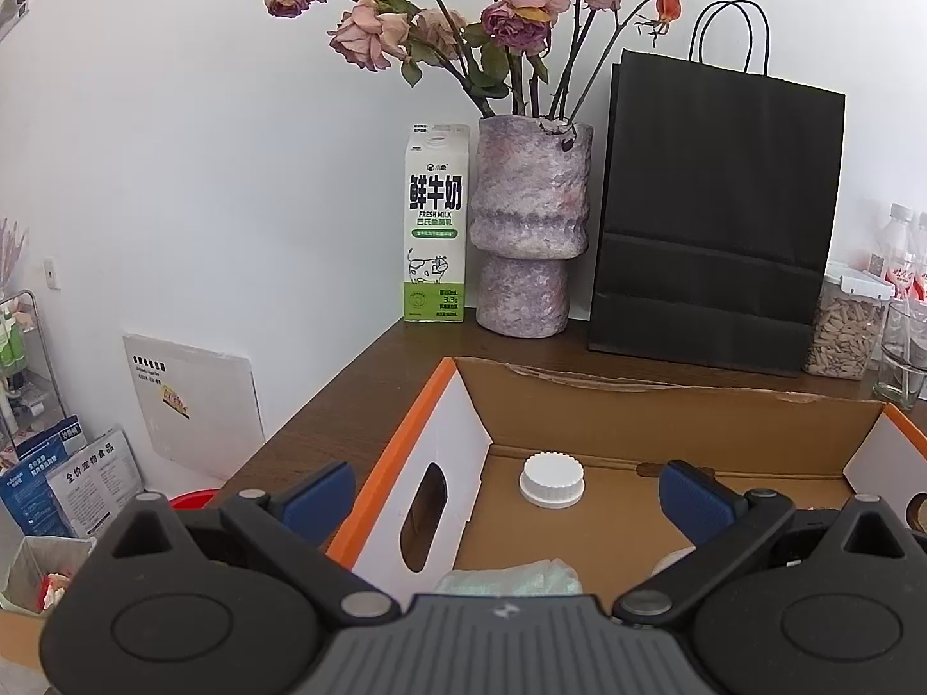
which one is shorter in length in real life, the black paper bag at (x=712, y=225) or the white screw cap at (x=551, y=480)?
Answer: the white screw cap
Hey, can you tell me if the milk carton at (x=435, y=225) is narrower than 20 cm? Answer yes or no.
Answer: yes
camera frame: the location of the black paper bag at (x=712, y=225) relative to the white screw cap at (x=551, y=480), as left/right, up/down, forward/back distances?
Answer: right: 18.7 cm, then up: 20.9 cm, then forward: 17.4 cm
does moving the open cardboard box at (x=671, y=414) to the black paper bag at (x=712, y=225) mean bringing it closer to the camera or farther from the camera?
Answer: farther
